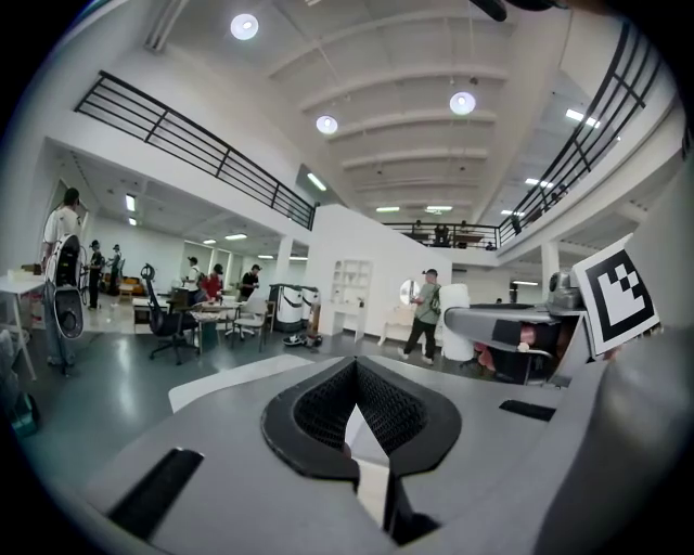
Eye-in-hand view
- depth check: the point at (359,154) vs the point at (383,191), which is farther
Use a full sentence.
- For the point at (359,154) versus the point at (383,191), the deeper object is the point at (383,191).
- Is the point at (347,240) nearer the camera than the point at (312,348) is? Write 1 for yes and 0 for no.
- 0
- How far would I have to move to get from the point at (347,240) to the point at (383,191) in a straight line (m)? Use a full sentence.
- A straight line from the point at (347,240) to the point at (383,191) would be 3.96 metres long.
- Depth check: is the point at (244,358) in front of the point at (228,383) from the camera's point of view? Write 1 for yes and 0 for no.
- 0
- What depth would a depth sensor at the camera report for the point at (358,131) (m)? Use a full sentence.
- In this image, the depth of the point at (358,131) is roughly 4.08 metres.
- Let me check the distance from the point at (358,131) to the point at (312,348). Report lengths in m. Use a full sentence.
- A straight line from the point at (358,131) to the point at (312,348) would be 5.99 metres long.
- Using depth, how far is the point at (228,383) from the point at (244,358) (m)? Use a full sentence.
- In the real scene, the point at (228,383) and the point at (244,358) are separated by 1.82 metres, point to point.
